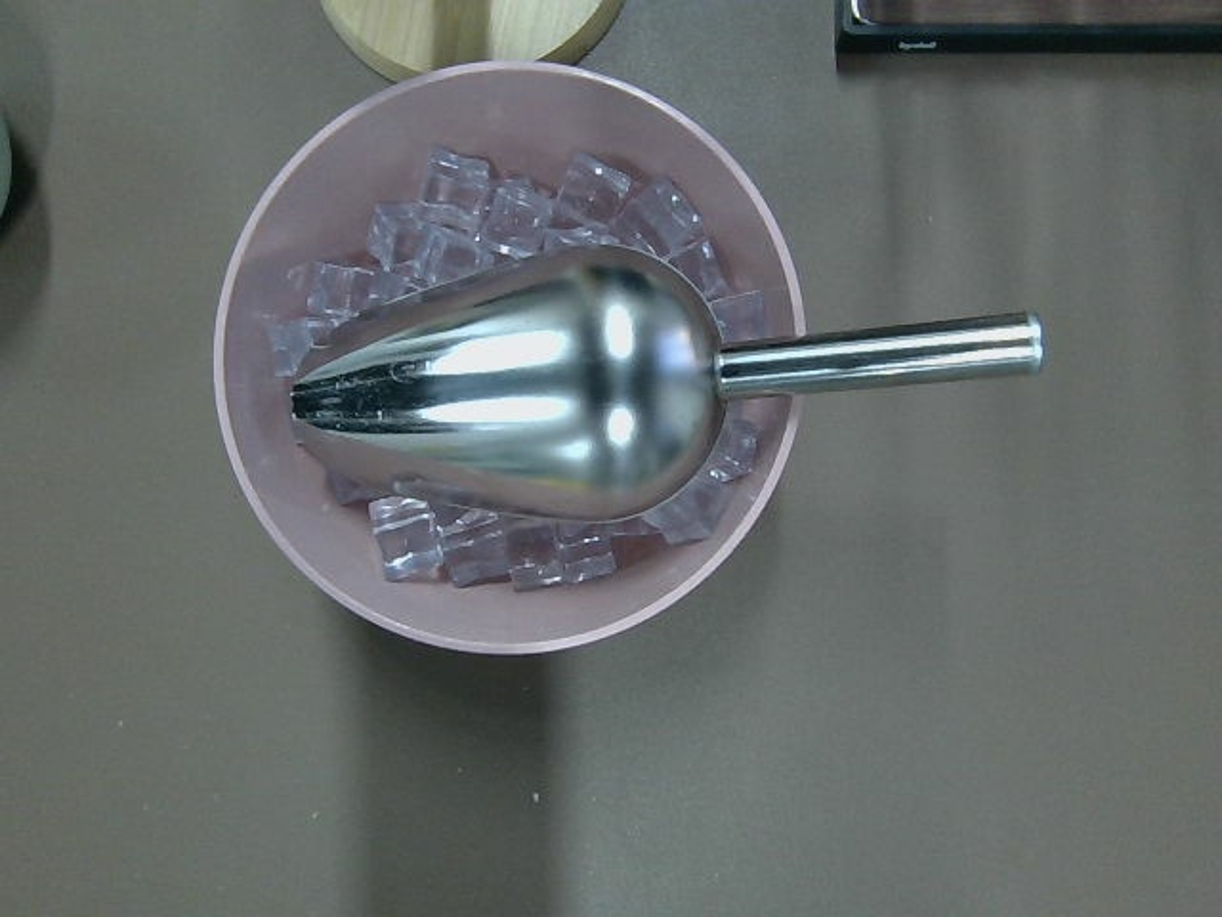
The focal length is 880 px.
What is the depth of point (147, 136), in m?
0.40
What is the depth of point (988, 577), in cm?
37.7
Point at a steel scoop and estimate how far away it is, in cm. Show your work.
Pixel: (518, 383)
Opposite edges: (645, 515), (681, 273)
Size in the image = sqrt((681 - 645)^2 + (515 - 273)^2) = 245 px
Real size ≈ 8.1 cm
Depth = focal length * real size / size in the image = 880 * 8.1 / 245 = 29.1 cm
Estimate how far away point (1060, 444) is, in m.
0.38
